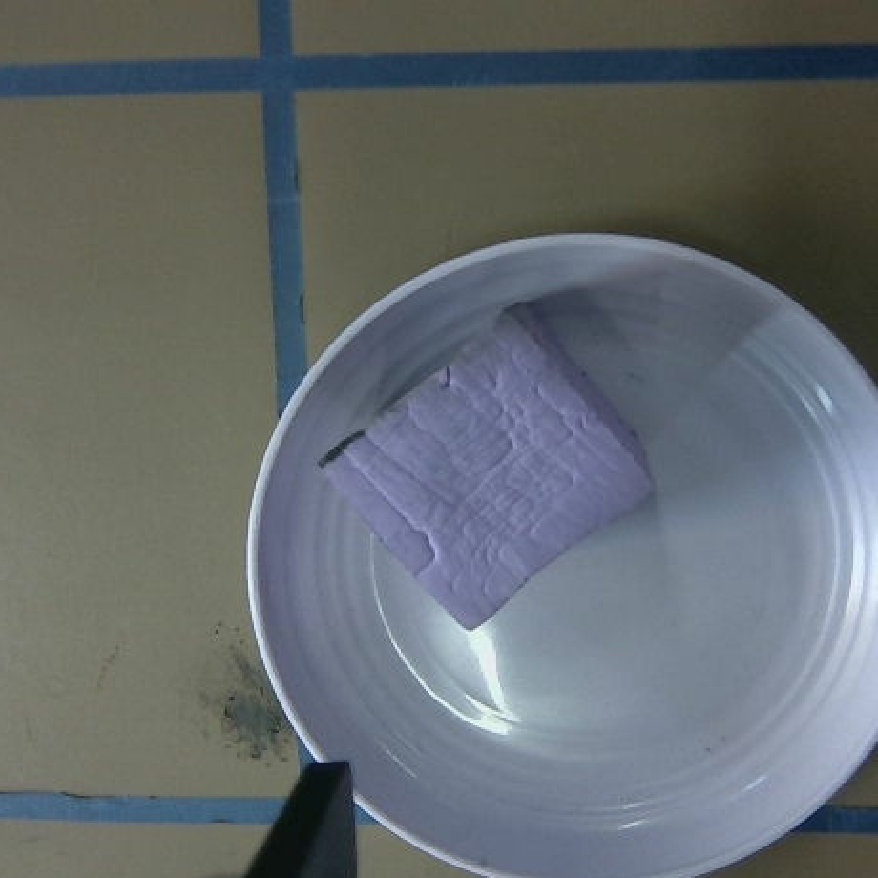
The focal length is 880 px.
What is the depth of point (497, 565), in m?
0.226
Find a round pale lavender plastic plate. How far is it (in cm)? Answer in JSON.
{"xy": [831, 630], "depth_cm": 27.3}
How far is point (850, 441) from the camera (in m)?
0.257
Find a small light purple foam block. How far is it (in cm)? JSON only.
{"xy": [493, 485], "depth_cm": 22.2}
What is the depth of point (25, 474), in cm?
28.6
